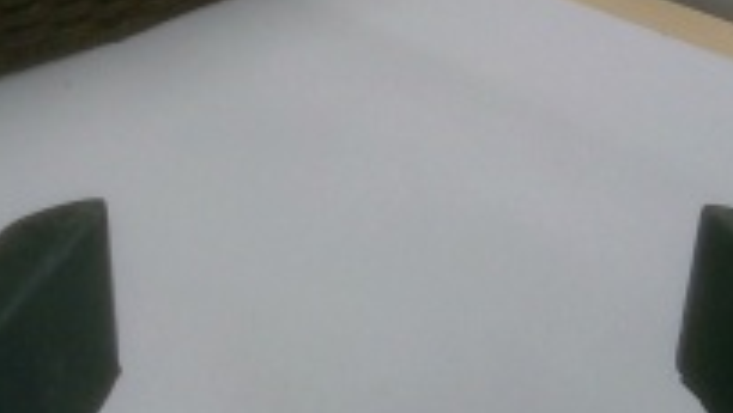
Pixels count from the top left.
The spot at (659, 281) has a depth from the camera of 0.296 m.
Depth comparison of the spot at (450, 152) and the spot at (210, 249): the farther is the spot at (450, 152).
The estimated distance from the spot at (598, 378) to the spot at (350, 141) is 0.152 m.
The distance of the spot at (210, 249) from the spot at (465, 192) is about 0.109 m.
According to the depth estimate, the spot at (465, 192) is 0.330 m from the camera.
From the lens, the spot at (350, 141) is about 0.353 m away.
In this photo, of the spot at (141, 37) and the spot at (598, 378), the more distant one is the spot at (141, 37).
